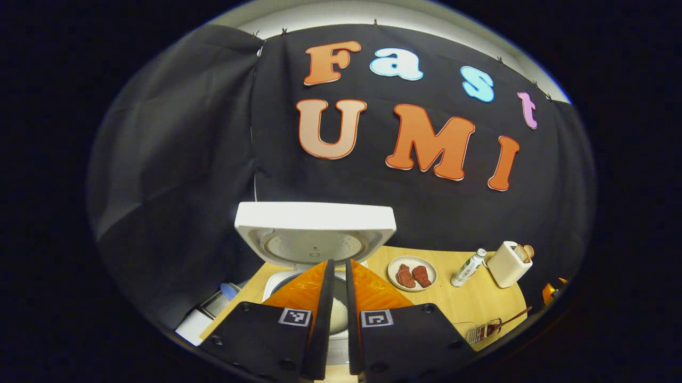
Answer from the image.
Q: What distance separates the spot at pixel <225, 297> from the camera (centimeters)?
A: About 80.1 centimeters
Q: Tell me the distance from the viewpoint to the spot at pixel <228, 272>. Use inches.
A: About 30.1 inches
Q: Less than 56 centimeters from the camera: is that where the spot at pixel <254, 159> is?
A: No
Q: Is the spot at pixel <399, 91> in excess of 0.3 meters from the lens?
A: Yes
